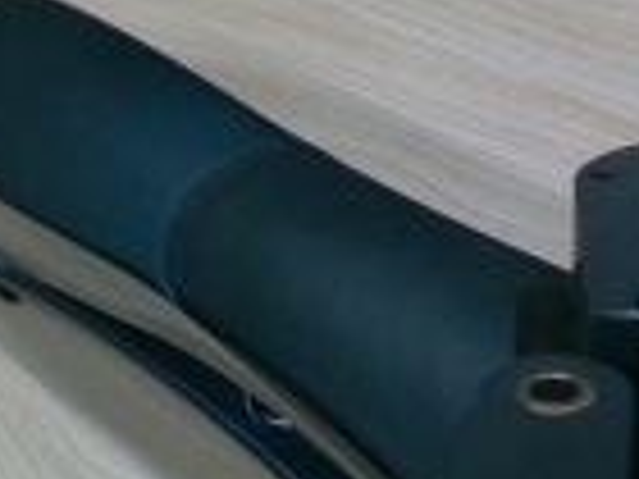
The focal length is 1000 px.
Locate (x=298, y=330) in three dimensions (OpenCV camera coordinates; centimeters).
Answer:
(-0.2, 1.4, 15.7)

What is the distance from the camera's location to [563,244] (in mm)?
207

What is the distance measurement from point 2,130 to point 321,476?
3.39 inches

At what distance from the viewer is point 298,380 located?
0.509 ft

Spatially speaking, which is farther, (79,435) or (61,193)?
(79,435)

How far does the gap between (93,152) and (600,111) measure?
0.109m

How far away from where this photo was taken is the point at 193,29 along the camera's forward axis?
0.290 m

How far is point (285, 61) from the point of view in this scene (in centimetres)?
26.9

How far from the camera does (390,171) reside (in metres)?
0.235

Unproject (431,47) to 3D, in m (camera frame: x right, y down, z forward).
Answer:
(0.029, -0.049, 0.254)

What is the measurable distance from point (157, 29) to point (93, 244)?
0.427 feet

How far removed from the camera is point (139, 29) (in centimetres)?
29.9

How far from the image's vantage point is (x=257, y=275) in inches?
6.48

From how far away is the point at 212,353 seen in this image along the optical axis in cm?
17.8

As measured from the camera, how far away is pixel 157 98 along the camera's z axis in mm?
193

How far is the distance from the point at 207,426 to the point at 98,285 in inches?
1.54

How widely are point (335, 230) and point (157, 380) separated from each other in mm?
77

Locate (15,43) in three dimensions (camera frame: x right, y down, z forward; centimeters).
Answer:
(-5.7, -3.9, 21.1)

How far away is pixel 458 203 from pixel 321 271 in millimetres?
71
